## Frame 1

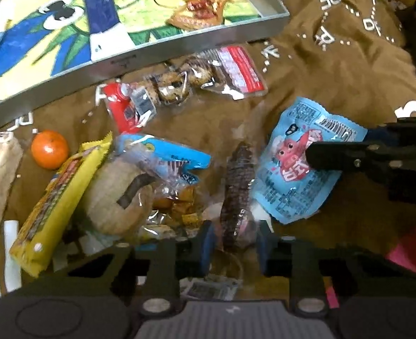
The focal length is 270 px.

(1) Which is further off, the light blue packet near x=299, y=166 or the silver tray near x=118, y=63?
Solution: the silver tray
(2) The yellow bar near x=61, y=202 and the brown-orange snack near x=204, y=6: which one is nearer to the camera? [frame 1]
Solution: the yellow bar
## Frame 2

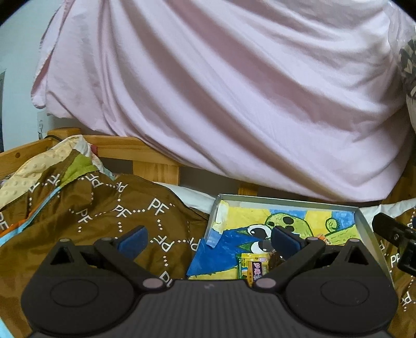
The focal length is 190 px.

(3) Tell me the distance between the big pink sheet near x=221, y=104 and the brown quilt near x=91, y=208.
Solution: approximately 31.2 centimetres
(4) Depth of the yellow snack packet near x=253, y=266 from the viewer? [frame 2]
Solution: approximately 28.9 centimetres
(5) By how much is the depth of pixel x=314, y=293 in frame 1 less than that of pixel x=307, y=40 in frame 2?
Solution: 27.5 centimetres
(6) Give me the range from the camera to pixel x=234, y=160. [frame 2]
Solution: approximately 39.7 centimetres
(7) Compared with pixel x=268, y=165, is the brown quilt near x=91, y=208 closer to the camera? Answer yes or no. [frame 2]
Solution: yes
